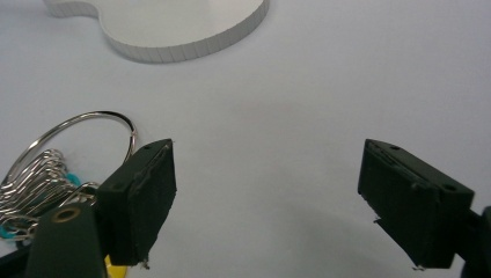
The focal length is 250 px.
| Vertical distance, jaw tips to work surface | 1.6in |
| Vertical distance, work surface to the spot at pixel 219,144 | 0.0in |
